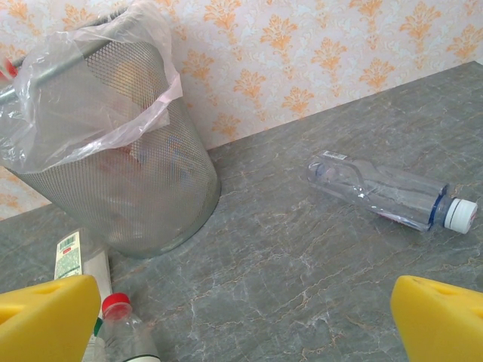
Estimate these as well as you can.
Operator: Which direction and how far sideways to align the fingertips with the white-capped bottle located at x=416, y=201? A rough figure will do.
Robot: right by 0.17m
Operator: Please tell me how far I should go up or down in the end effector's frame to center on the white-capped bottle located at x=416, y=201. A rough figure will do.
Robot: down by 0.08m
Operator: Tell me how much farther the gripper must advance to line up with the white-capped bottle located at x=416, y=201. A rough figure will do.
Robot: 0.19m
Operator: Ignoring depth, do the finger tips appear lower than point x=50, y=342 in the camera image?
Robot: no
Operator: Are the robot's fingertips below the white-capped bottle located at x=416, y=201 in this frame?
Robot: yes
